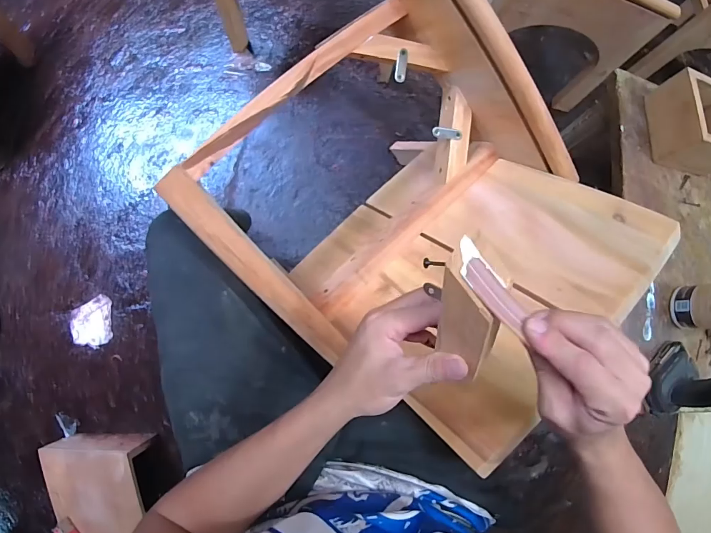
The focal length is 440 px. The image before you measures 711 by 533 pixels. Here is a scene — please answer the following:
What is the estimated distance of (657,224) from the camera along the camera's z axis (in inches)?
18.17

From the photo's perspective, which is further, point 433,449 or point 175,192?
point 433,449

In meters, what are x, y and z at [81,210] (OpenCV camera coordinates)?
(-0.825, -0.178, 1.128)

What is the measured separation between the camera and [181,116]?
3.792 feet

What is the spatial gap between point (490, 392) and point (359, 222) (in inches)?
17.44

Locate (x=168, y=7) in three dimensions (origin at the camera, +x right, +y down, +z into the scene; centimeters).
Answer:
(-66.9, -91.1, 124.5)

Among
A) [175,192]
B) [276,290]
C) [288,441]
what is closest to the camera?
[288,441]

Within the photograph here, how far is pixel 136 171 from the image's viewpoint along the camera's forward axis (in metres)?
1.13

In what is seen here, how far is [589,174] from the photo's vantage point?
3.753 feet

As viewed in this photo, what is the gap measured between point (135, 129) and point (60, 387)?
0.80m

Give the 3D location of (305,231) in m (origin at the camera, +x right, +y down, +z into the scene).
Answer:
(-0.128, -0.088, 1.114)

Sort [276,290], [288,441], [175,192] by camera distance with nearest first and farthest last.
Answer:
[288,441], [175,192], [276,290]

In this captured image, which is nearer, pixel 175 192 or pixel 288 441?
pixel 288 441

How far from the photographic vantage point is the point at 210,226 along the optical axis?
1.433 ft

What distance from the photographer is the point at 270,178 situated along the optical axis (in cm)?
112.2

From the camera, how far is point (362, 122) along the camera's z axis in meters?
1.16

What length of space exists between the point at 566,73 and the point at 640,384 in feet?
4.65

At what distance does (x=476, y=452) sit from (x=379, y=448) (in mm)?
125

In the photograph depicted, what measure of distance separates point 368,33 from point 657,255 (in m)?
0.50

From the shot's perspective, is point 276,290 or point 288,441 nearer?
point 288,441

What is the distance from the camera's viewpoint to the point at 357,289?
0.67 metres

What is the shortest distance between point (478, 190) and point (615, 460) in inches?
19.82

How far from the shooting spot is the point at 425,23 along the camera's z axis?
23.01 inches
